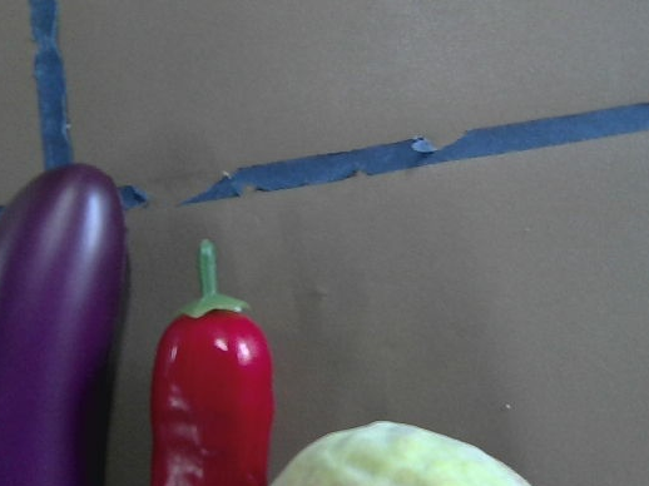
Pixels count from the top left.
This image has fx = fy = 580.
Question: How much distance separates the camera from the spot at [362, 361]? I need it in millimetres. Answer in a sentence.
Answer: The range from the camera to the spot at [362, 361] is 187mm.

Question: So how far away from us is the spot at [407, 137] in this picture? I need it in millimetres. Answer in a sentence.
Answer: By my estimate, the spot at [407, 137] is 199mm from the camera.

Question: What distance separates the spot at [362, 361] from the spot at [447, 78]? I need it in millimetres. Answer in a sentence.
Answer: The vector from the spot at [362, 361] to the spot at [447, 78] has a length of 102mm.

